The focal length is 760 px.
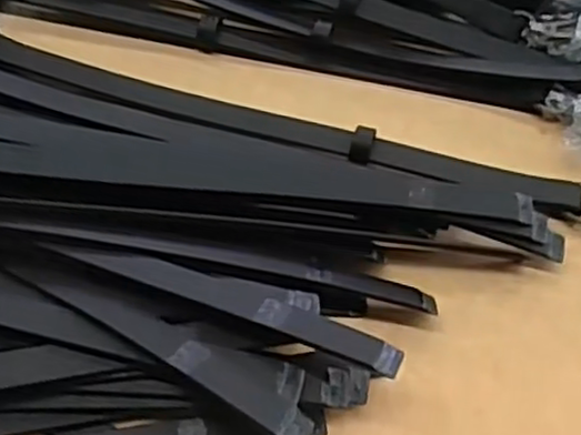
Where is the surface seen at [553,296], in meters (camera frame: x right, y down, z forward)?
(0.120, 0.036, 0.342)

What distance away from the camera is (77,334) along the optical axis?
0.307 metres

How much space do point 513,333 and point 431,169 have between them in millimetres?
95

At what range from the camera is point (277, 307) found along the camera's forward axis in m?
0.303

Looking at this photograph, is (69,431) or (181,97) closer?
(69,431)

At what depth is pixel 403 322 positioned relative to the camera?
0.337 m

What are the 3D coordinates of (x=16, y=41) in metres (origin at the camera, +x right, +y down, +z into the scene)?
(-0.149, -0.096, 0.414)

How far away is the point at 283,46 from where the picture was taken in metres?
0.425

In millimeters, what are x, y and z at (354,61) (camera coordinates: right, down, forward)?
(37, -88, 425)

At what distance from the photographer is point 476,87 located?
41.7 centimetres

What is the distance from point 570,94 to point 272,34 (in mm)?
165

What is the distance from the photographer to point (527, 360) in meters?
0.325

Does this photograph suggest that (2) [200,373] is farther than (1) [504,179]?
No

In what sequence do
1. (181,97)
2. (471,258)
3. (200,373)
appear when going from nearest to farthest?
(200,373), (471,258), (181,97)

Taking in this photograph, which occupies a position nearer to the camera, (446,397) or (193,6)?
(446,397)

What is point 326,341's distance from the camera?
290 millimetres

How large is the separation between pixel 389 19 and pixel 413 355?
19.9 cm

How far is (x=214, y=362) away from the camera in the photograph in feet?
0.958

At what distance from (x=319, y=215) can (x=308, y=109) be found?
7.1 centimetres

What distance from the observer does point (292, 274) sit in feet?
1.075

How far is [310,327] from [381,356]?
3.0 cm

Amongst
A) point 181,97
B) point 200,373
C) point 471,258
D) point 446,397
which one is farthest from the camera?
point 181,97

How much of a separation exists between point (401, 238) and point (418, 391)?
73 millimetres
